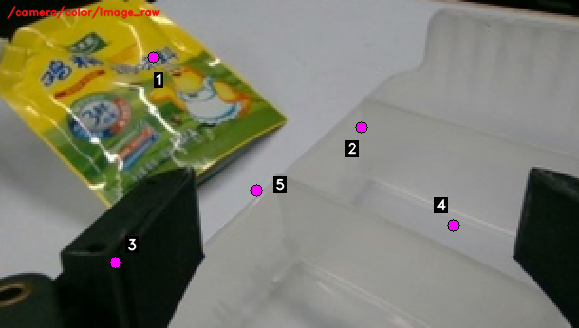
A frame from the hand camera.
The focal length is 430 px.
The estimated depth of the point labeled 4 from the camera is 9.2in.
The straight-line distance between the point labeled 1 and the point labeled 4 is 10.2in.
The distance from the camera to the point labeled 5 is 11.3in.
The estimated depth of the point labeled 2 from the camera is 9.7in.
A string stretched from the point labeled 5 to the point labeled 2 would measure 3.4in.
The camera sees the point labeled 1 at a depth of 13.7in.
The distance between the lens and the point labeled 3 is 2.6in.
